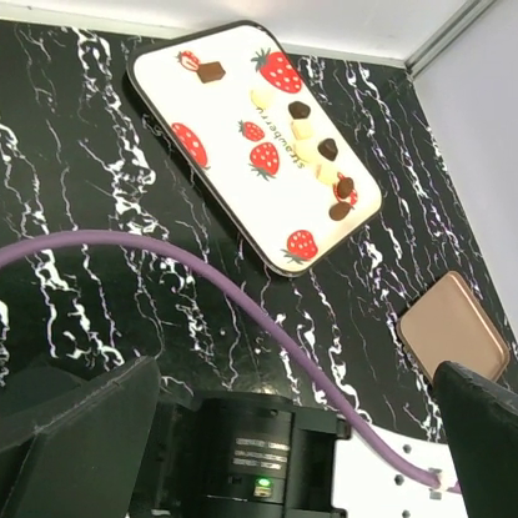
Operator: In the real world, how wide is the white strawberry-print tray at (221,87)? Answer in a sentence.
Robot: Side to side, the width of the white strawberry-print tray at (221,87) is about 0.354 m.
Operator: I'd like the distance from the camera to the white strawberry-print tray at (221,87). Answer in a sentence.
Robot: The picture puts the white strawberry-print tray at (221,87) at a depth of 0.679 m.
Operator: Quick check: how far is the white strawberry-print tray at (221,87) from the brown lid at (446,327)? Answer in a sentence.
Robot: The Euclidean distance from the white strawberry-print tray at (221,87) to the brown lid at (446,327) measures 0.494 m.
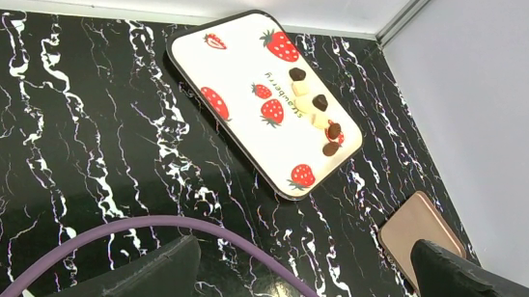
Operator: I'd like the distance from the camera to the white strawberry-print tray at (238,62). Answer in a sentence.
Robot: The picture puts the white strawberry-print tray at (238,62) at a depth of 0.698 m.
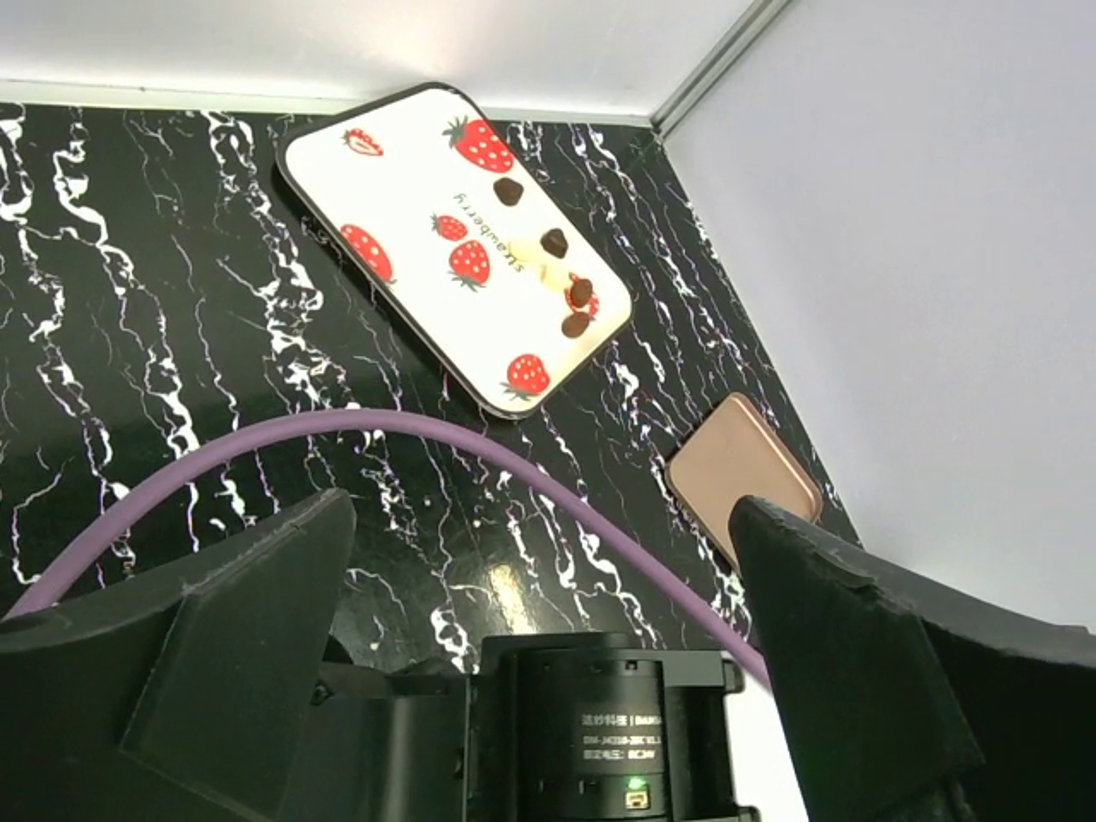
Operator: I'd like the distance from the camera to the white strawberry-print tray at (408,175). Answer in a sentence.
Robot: The picture puts the white strawberry-print tray at (408,175) at a depth of 0.700 m.
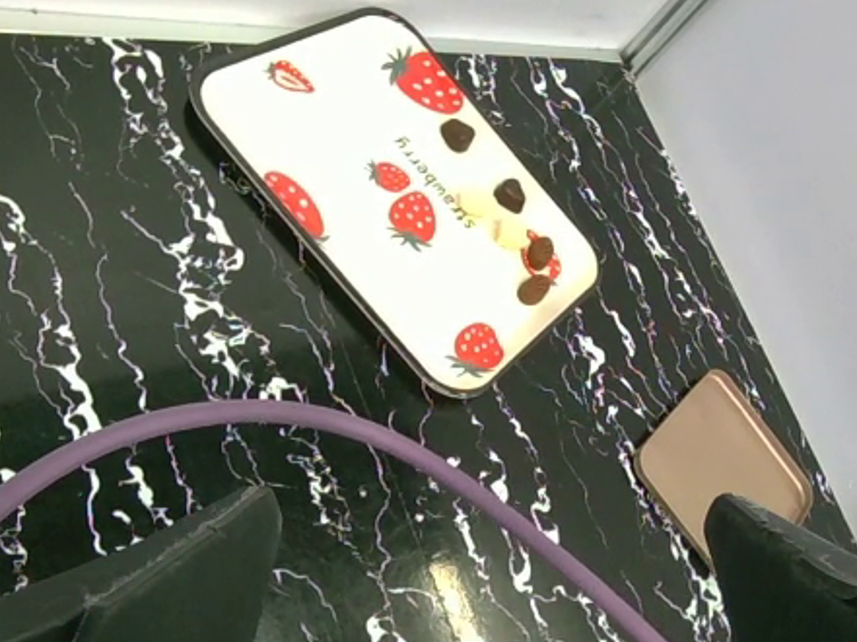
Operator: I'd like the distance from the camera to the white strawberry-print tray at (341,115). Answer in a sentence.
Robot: The picture puts the white strawberry-print tray at (341,115) at a depth of 0.688 m.
